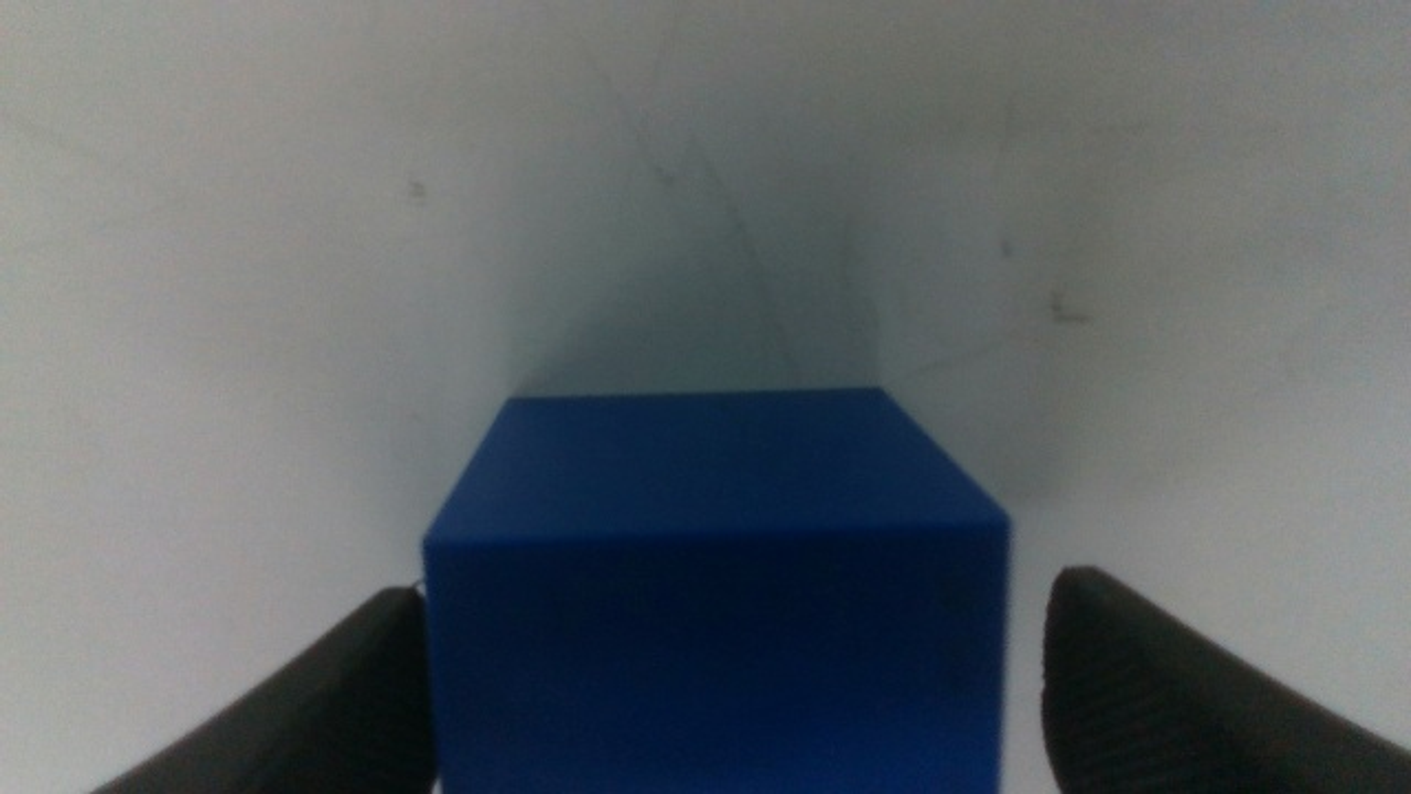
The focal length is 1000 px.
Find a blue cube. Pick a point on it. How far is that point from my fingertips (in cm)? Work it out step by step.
Where the fingertips would meet: at (737, 657), depth ≈ 11.9 cm
Blue cube: at (717, 559), depth ≈ 9.8 cm
Ahead = object depth - fingertip depth = 9.8 - 11.9 = -2.1 cm
Right of the fingertips ≈ -0.3 cm
Down from the fingertips ≈ -1.5 cm
Distance = √(ahead² + right² + down²) = √((-2.1)² + (-0.3)² + (-1.5)²) = 2.6 cm
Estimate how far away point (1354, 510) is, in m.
0.144
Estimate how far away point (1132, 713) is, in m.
0.097
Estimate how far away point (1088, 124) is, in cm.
12.7
